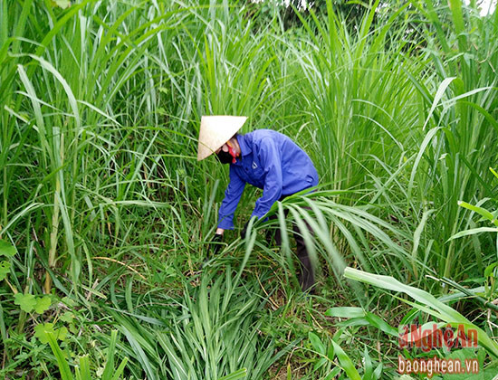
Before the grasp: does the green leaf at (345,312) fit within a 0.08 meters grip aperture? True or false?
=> True
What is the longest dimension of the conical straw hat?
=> 0.37 meters
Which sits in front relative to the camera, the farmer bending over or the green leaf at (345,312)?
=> The green leaf
